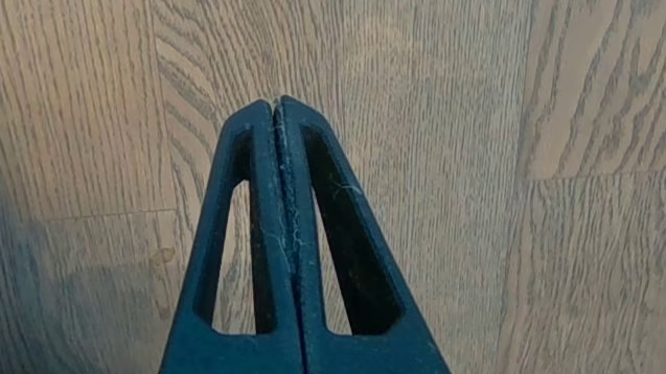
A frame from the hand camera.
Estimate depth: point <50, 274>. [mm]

500 mm.

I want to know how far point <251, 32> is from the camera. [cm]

44.0 cm.

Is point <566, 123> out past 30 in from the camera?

No.

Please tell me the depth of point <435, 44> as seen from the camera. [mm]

460 mm.

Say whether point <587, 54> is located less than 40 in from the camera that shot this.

Yes.

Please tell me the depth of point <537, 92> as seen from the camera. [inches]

19.2 in.

